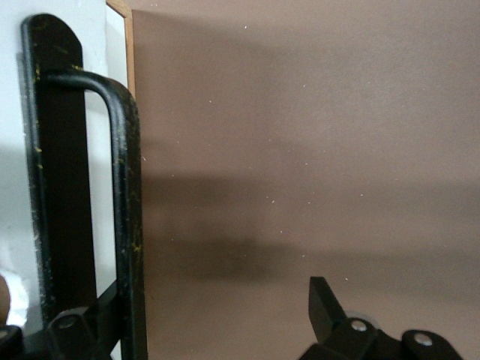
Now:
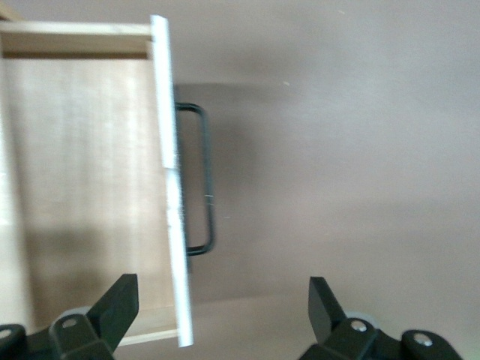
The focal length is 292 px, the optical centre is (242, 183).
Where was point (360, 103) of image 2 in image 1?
out of view
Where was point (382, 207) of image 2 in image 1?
out of view
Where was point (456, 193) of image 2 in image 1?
out of view
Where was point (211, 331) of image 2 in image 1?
out of view
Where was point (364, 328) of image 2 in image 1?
on the gripper
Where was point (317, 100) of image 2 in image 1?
out of view
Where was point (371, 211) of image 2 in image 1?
out of view
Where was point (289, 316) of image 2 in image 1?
out of view
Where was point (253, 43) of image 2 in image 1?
out of view
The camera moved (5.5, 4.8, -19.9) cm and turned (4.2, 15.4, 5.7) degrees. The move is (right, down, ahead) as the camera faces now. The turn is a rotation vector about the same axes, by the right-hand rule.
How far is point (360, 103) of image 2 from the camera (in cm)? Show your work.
In image 1: out of view, so can't triangulate
Estimated depth ≈ 48.9 cm
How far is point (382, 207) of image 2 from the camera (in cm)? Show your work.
In image 1: out of view, so can't triangulate
Estimated depth ≈ 50.9 cm
